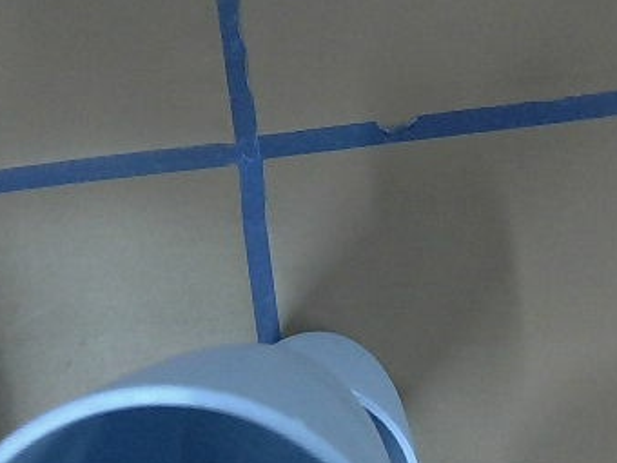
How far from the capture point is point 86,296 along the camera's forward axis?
0.365 metres

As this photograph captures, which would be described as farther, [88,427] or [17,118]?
[17,118]

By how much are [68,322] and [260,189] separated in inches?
4.03

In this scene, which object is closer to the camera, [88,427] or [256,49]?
[88,427]

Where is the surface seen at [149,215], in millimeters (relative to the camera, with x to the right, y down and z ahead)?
(-67, -7, 358)

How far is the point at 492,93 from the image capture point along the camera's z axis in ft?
1.104

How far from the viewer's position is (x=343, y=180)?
348mm

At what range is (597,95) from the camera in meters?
0.332

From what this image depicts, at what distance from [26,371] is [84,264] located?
55 millimetres

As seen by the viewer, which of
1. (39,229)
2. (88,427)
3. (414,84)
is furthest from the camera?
(39,229)

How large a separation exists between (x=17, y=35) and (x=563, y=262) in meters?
0.243

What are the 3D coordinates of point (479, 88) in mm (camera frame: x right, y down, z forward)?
(69, -57, 337)

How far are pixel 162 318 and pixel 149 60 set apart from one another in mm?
108

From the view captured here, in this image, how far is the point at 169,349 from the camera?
36.5cm

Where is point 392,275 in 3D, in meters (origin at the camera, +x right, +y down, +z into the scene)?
(0.035, 0.018, 0.351)

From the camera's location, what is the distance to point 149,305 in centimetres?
36.3

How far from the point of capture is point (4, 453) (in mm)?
145

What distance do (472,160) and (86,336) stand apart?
181 mm

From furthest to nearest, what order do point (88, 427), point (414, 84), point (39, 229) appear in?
1. point (39, 229)
2. point (414, 84)
3. point (88, 427)

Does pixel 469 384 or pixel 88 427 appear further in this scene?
pixel 469 384

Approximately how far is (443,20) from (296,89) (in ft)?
0.212

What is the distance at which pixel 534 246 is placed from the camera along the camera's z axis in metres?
0.343

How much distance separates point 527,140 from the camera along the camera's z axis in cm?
33.8
